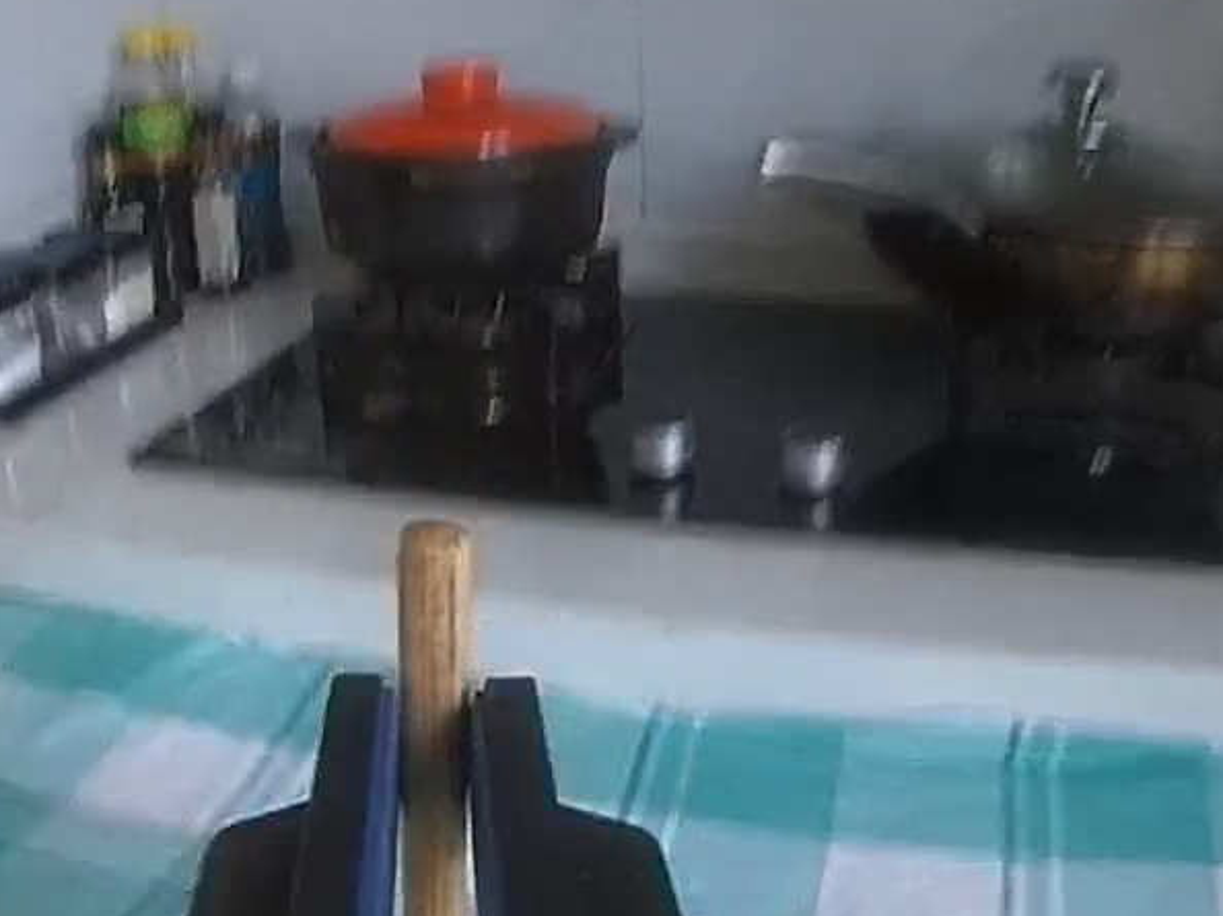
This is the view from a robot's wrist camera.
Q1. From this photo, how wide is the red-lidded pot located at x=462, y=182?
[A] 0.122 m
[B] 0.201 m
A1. B

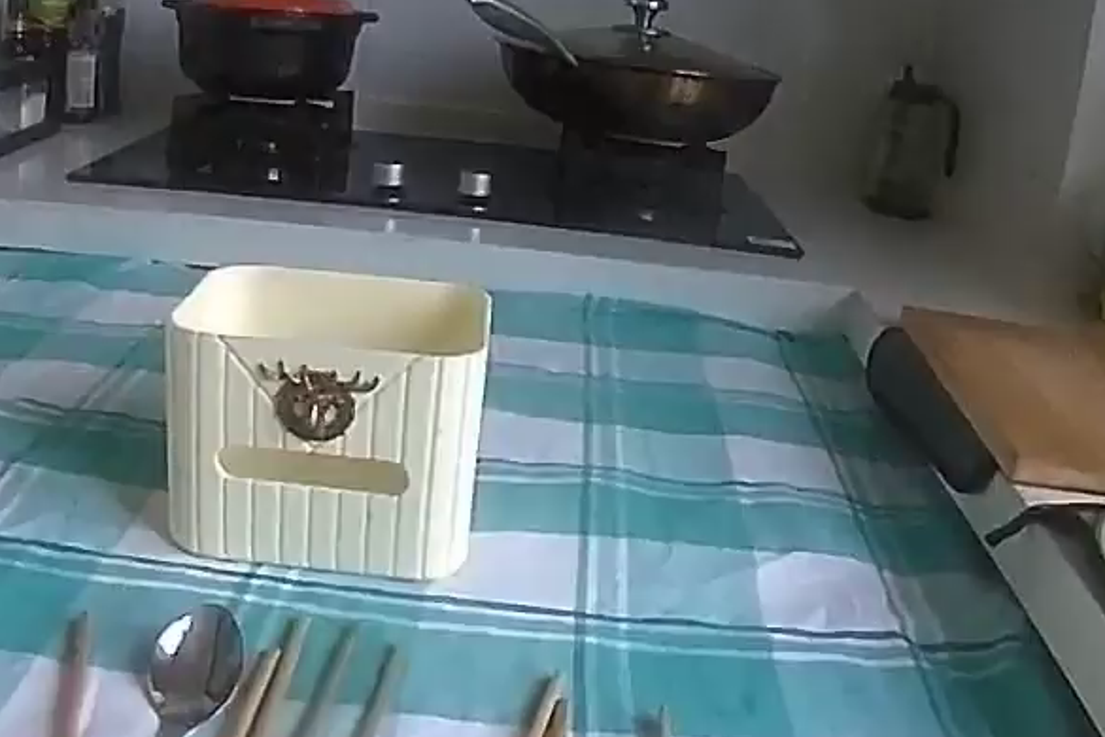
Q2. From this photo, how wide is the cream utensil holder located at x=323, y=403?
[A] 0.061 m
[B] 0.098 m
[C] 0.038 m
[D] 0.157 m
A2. D

